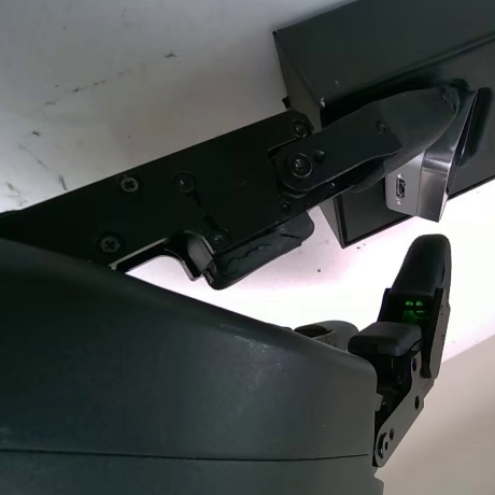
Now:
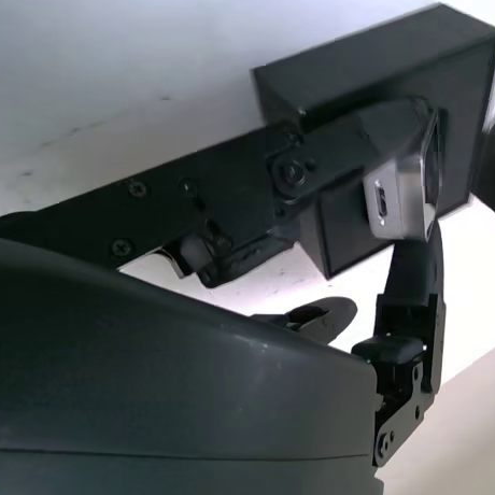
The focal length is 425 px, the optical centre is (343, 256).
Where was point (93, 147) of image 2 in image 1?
[98, 108]
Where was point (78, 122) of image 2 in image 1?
[79, 81]
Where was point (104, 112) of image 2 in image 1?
[107, 71]
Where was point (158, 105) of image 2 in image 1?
[165, 63]
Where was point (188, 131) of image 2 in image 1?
[199, 91]
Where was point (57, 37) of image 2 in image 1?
out of view
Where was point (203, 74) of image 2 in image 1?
[212, 29]
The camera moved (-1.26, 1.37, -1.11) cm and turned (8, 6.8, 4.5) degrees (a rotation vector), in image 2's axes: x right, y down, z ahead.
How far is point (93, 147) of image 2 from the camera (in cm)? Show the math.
Same point in image 1: (98, 108)
Lens distortion: small
With the camera's turn undone = (98, 108) rotated by (-8, -6.8, -4.5) degrees = (27, 185)
Disparity in x = 27 - 93 = -66 px
Pixels from centre = 27 - 343 = -316 px
Depth = (focal length × move right - pixels from centre × move ahead) / disparity = (425 × (-1.26) - (-316) × (-1.11)) / (-66) = (-535.5 - 350.76) / (-66) = -886.26 / (-66) = 13.4 cm
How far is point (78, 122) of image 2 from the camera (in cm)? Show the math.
Same point in image 1: (79, 81)
Lens distortion: small
With the camera's turn undone = (79, 81) rotated by (-8, -6.8, -4.5) degrees = (6, 159)
Disparity in x = 6 - 78 = -72 px
Pixels from centre = 6 - 343 = -337 px
Depth = (focal length × move right - pixels from centre × move ahead) / disparity = (425 × (-1.26) - (-337) × (-1.11)) / (-72) = (-535.5 - 374.07) / (-72) = -909.57 / (-72) = 12.6 cm
